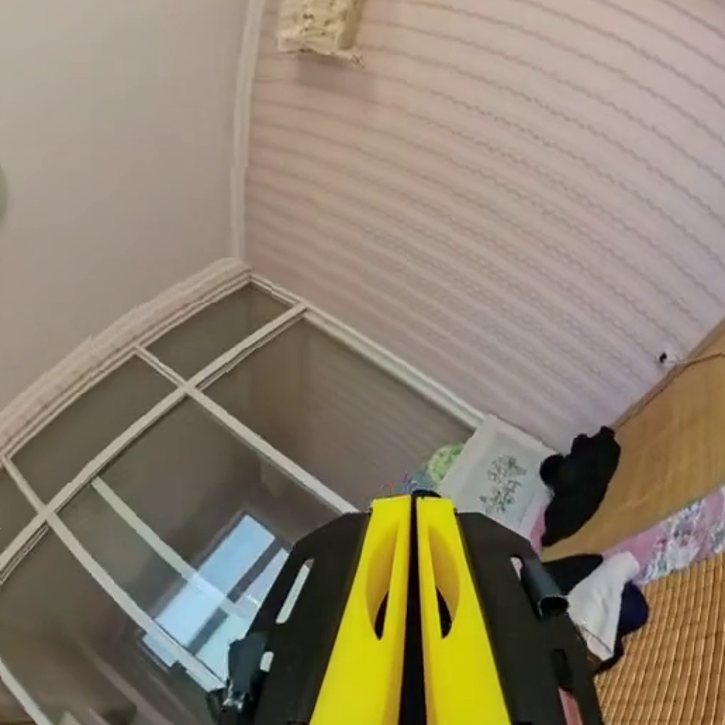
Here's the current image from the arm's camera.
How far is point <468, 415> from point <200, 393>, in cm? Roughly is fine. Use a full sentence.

distance from point <468, 415> to point <200, 393> is roughly 148 cm

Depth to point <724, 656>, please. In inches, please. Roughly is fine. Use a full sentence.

In camera coordinates, point <724, 656> has a depth of 14 in.

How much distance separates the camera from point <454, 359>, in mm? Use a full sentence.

From the lens, point <454, 359> is about 2147 mm away.

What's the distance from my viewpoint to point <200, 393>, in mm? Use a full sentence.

The depth of point <200, 393> is 2032 mm.

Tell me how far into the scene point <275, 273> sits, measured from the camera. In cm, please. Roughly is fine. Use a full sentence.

The estimated depth of point <275, 273> from the camera is 261 cm.

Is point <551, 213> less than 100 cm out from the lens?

No.

